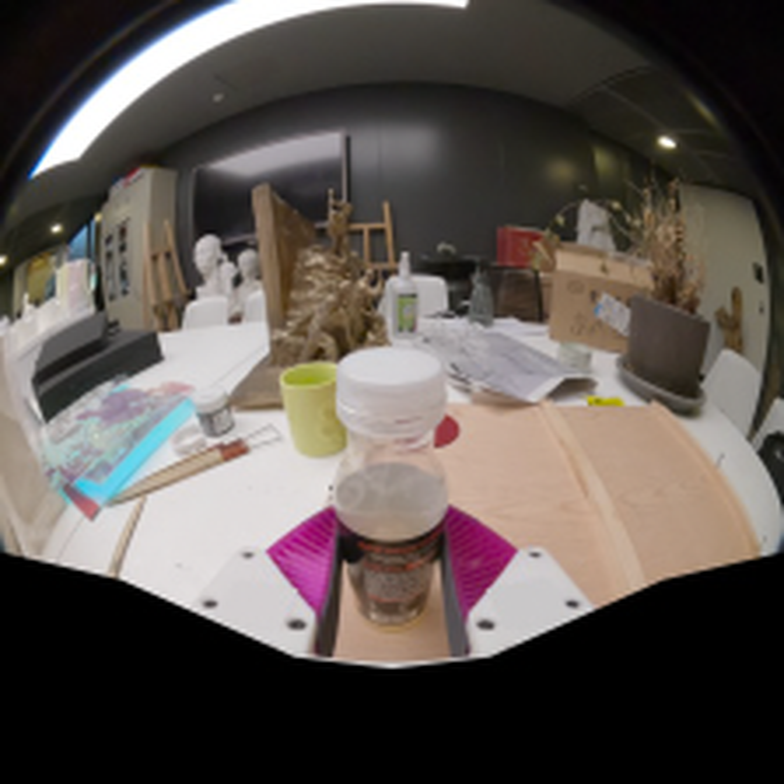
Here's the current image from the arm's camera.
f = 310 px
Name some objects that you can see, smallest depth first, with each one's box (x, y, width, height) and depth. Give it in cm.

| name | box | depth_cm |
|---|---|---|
| green cup | [280, 364, 66, 94] | 32.6 |
| small white jar | [192, 388, 42, 50] | 39.2 |
| gold sculpture | [273, 192, 115, 176] | 48.6 |
| wooden board | [252, 186, 63, 143] | 51.8 |
| small white jar | [556, 343, 36, 31] | 56.1 |
| cardboard box | [550, 245, 101, 109] | 69.4 |
| cardboard box | [497, 228, 45, 38] | 177.7 |
| white bust sculpture | [192, 234, 32, 64] | 191.7 |
| white bust sculpture | [217, 259, 21, 56] | 215.8 |
| white bust sculpture | [238, 248, 24, 64] | 219.3 |

